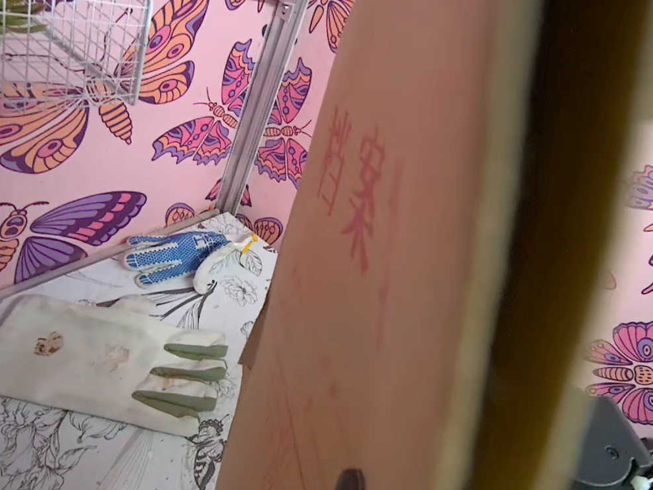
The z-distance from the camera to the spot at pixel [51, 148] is 0.563 meters.
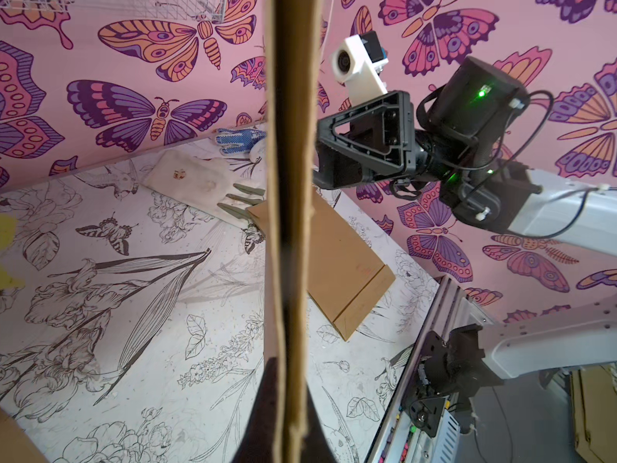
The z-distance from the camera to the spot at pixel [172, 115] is 0.595 meters.
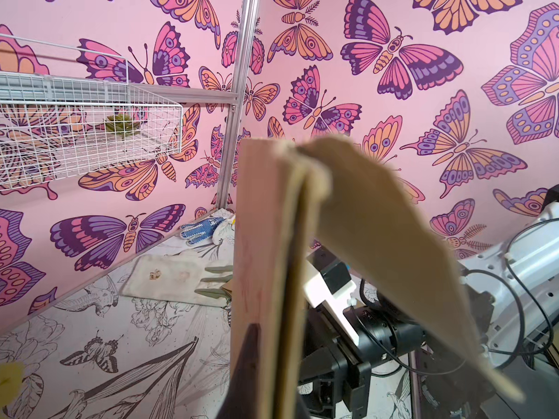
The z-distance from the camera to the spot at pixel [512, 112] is 0.574 meters.
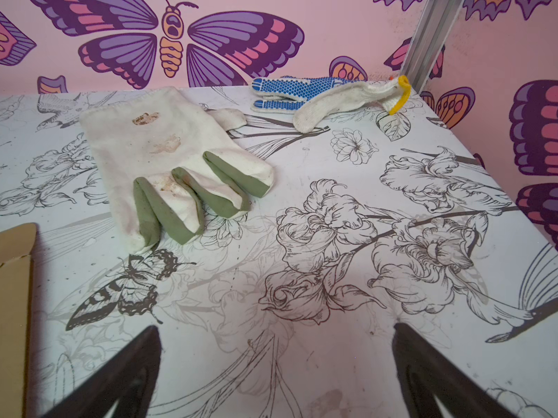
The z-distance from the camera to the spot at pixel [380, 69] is 0.415 meters.
